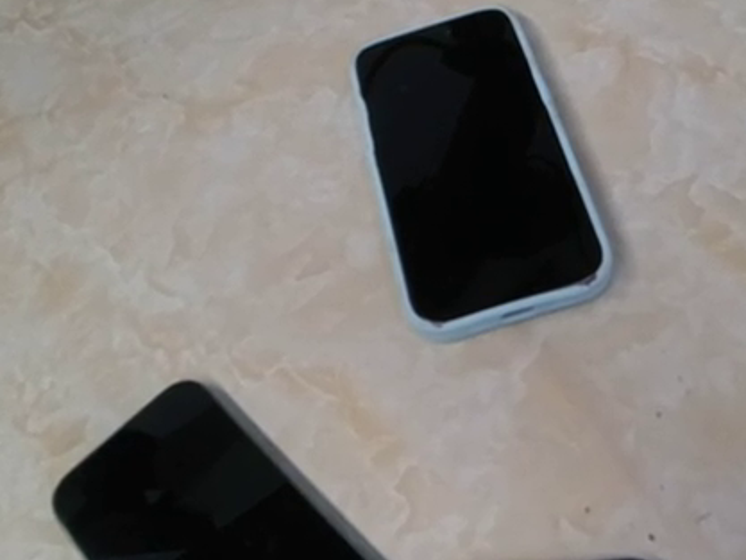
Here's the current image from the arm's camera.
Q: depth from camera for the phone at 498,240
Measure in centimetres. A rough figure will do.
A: roughly 33 cm
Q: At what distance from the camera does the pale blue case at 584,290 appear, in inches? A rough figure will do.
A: roughly 12 in
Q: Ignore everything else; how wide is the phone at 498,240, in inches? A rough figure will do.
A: roughly 3 in
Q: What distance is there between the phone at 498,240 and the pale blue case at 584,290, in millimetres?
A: roughly 37 mm
